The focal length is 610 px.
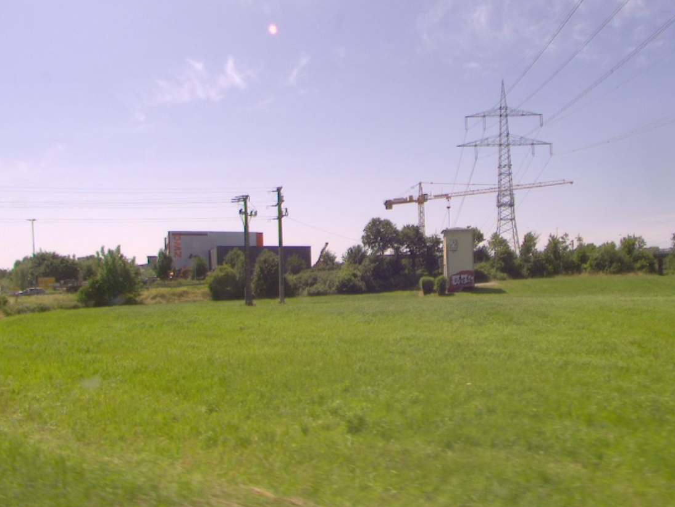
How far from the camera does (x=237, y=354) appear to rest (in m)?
23.2

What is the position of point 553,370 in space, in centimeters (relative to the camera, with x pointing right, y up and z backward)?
(607, -313, -1636)

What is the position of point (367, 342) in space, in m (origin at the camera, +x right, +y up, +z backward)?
(1.26, -3.49, -24.55)

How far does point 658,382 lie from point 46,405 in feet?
48.1

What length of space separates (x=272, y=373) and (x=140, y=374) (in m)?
3.82

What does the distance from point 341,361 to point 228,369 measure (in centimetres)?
357

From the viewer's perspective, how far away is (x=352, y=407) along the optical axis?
12.6 meters

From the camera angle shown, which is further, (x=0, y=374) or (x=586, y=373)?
(x=0, y=374)

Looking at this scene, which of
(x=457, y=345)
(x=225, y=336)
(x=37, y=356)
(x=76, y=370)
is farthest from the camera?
(x=225, y=336)

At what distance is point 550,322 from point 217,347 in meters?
17.6

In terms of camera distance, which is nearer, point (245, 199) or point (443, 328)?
point (443, 328)

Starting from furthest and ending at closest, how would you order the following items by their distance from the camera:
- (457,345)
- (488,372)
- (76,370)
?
(457,345), (76,370), (488,372)

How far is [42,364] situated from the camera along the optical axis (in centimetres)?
2196

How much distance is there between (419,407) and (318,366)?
6.72m

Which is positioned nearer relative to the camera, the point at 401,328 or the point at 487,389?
the point at 487,389

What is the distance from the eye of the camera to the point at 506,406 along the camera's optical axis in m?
11.6

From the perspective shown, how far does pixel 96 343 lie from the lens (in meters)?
30.2

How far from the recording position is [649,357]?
1925 cm

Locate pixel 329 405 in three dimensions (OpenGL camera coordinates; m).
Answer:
(-0.15, -2.99, -12.32)

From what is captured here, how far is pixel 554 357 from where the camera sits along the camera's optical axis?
1874cm

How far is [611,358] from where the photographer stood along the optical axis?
1784cm

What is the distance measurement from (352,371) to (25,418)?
865 cm

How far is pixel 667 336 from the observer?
24743mm
